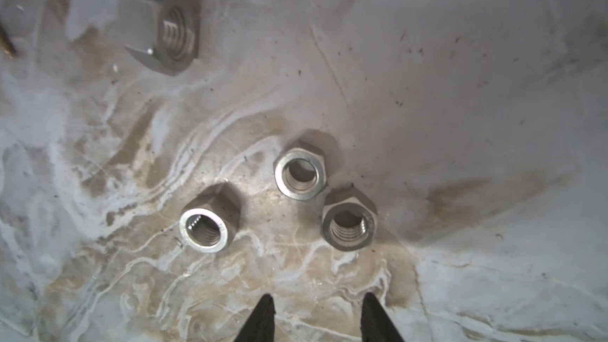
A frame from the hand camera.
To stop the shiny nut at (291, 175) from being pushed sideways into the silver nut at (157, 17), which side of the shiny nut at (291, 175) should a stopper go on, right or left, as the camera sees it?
left
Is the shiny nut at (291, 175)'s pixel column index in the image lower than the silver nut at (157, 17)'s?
no
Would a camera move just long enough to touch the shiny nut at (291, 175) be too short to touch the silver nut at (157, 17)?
no
